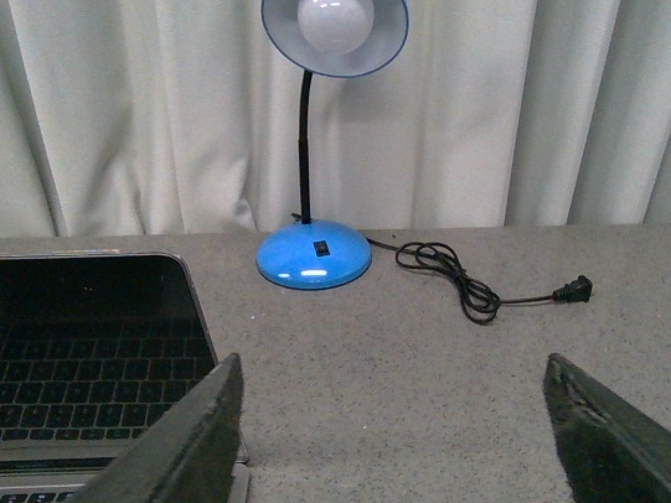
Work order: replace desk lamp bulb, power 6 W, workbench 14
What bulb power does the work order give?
6 W

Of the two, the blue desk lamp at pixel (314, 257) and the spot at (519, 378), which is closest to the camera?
the spot at (519, 378)

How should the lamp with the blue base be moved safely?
Hold it by its base or neck, keep clear of the bulb, and bring the cord along with it.

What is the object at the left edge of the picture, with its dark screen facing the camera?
A laptop

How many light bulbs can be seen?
One

